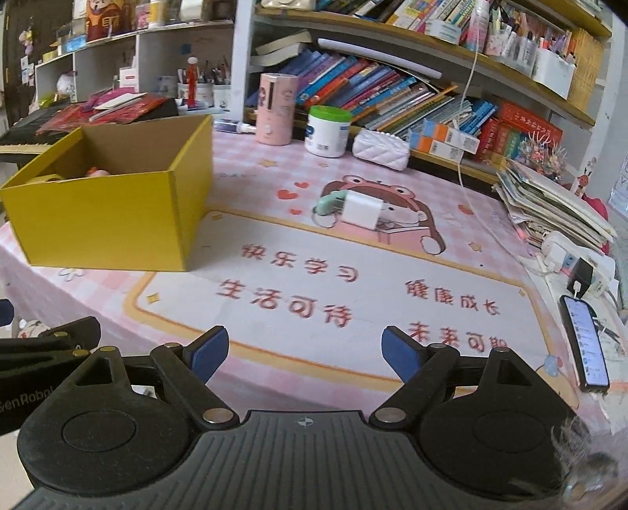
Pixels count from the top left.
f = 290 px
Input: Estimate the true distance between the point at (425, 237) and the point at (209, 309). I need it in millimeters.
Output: roughly 329 mm
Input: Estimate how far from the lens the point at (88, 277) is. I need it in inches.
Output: roughly 10.8 in
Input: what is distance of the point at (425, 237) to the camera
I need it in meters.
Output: roughly 0.425 m
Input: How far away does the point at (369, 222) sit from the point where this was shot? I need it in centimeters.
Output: roughly 40.4 cm
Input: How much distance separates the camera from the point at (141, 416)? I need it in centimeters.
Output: roughly 5.0 cm
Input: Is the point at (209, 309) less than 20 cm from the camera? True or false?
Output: false
